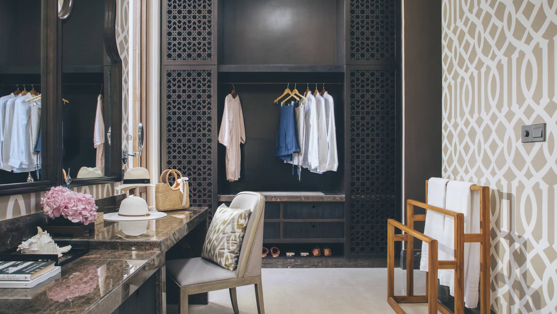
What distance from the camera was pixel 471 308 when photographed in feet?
6.66

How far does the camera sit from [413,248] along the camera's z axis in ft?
8.02

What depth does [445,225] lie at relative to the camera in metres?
2.12

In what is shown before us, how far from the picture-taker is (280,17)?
4129mm

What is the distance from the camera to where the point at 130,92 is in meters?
2.67

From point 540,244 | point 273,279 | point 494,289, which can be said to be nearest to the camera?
point 540,244

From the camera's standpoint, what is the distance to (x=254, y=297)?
8.64 feet

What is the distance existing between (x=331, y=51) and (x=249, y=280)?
10.0ft

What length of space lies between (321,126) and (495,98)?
186 centimetres

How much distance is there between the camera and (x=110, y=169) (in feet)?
7.64

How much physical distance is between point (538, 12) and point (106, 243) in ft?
7.48

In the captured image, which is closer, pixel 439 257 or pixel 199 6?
pixel 439 257

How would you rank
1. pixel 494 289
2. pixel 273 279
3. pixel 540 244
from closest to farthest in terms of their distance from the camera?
pixel 540 244 → pixel 494 289 → pixel 273 279

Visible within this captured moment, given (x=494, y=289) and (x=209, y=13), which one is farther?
(x=209, y=13)

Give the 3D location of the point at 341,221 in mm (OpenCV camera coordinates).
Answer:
(647, 663, 3486)

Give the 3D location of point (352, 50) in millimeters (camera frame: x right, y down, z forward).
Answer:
(756, -1087, 3494)

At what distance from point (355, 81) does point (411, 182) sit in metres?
1.15

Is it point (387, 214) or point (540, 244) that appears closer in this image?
point (540, 244)

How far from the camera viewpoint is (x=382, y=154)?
3510mm

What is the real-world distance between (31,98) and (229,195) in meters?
2.15

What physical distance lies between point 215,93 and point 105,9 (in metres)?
1.39

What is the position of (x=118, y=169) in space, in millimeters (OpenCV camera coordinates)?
(-1125, 90, 2395)

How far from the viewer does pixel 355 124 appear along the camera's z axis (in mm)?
3488
